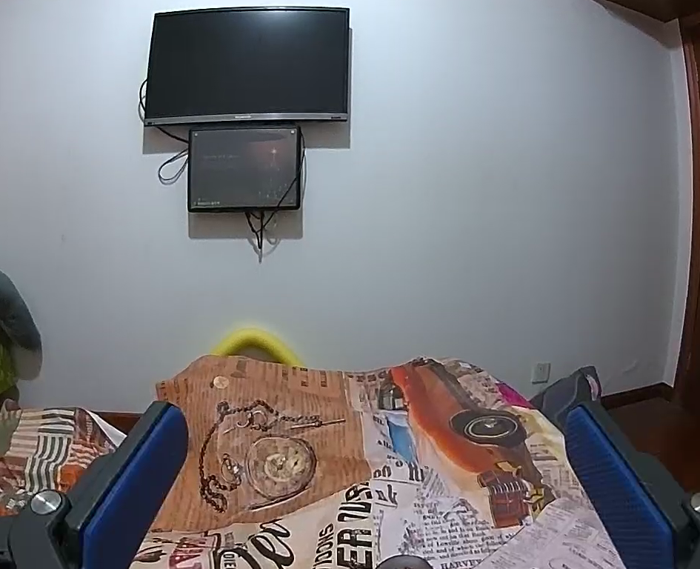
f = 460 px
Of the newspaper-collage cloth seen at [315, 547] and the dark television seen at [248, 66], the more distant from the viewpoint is the dark television.
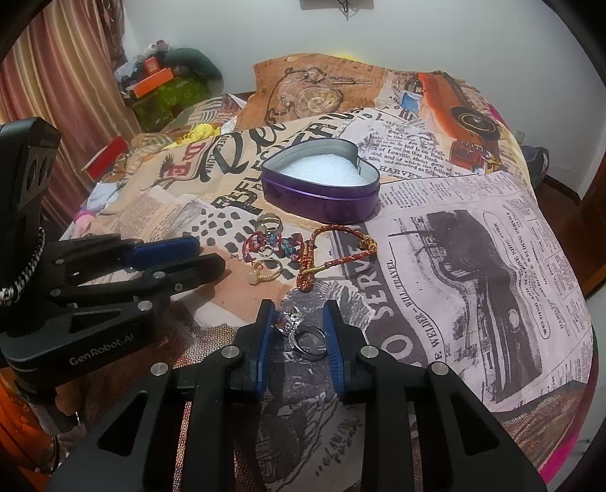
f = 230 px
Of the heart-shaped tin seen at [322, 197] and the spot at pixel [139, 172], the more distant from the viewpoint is the spot at pixel [139, 172].
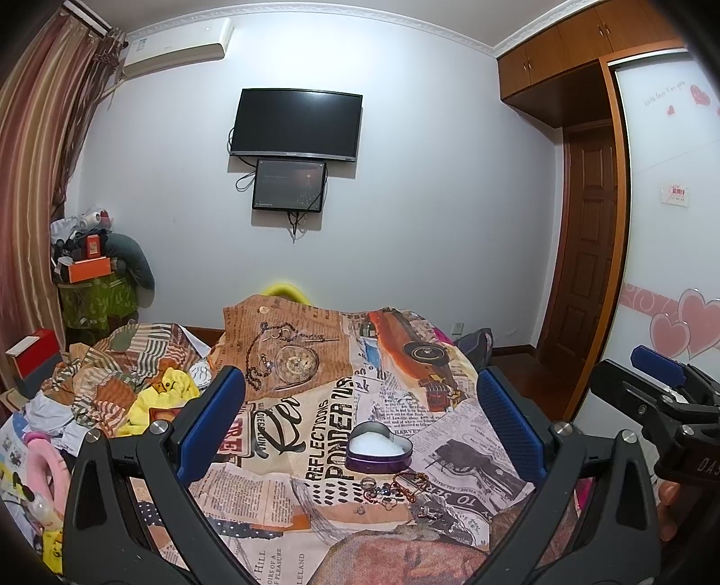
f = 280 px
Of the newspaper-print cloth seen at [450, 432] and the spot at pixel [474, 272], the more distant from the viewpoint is the spot at pixel [474, 272].
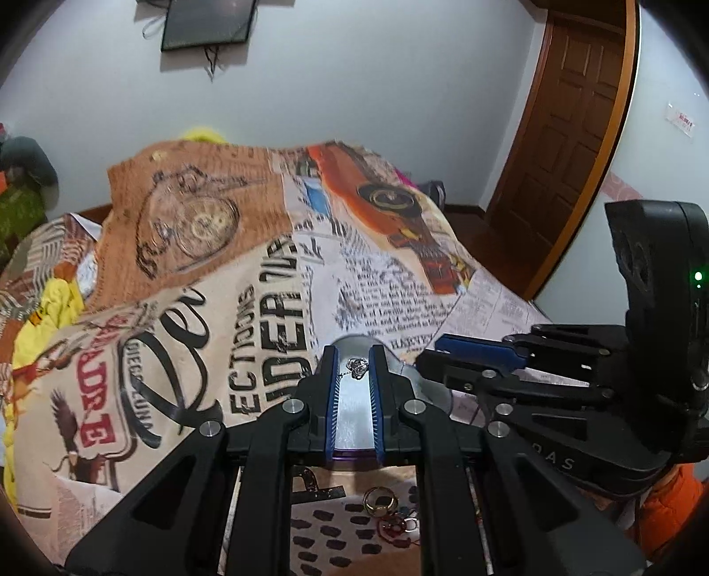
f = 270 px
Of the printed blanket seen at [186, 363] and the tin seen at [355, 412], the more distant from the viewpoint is the printed blanket.
